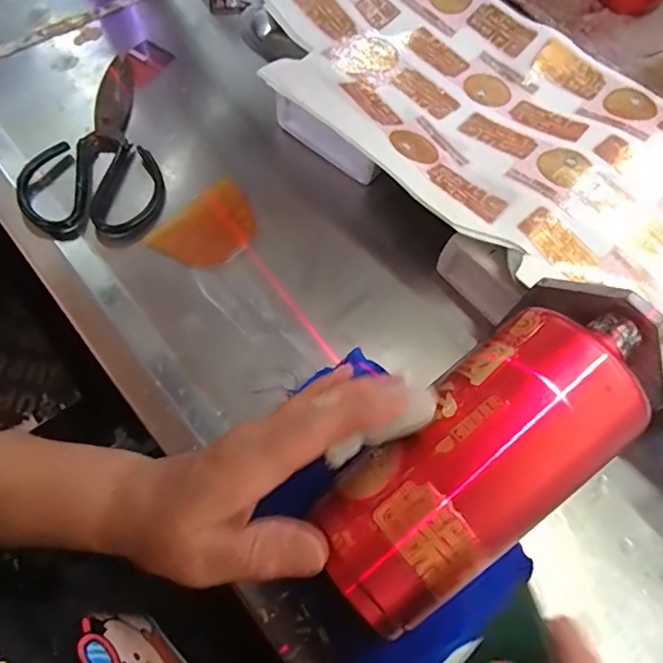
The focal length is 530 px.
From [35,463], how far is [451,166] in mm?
330

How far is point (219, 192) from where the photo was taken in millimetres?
425

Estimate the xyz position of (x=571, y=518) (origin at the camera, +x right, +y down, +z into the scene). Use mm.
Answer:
(160, 125, 351)

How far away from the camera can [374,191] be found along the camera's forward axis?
45.5 centimetres

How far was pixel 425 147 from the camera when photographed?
1.296 ft

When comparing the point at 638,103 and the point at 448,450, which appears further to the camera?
the point at 638,103

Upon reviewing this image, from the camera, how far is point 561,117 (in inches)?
16.66

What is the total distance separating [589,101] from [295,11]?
25.5cm

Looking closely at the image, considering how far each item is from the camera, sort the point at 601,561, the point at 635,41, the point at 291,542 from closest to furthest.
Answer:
the point at 291,542, the point at 601,561, the point at 635,41

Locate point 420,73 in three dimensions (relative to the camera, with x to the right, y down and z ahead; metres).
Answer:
(0.075, -0.217, 0.442)

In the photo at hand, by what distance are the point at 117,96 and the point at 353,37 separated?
0.681 ft

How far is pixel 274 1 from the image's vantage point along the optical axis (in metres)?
0.44

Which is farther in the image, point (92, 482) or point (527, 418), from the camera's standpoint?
point (92, 482)

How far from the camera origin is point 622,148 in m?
0.40

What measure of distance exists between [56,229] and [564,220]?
1.220 ft

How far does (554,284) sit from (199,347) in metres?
0.24

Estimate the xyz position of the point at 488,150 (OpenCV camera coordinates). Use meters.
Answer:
(0.121, -0.140, 0.406)

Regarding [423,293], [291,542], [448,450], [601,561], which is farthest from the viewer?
[423,293]

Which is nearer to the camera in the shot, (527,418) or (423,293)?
(527,418)

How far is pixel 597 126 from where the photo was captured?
41.5cm

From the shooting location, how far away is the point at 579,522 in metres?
0.35

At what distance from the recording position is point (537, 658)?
206 mm

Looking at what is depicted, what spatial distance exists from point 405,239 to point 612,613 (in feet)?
0.98
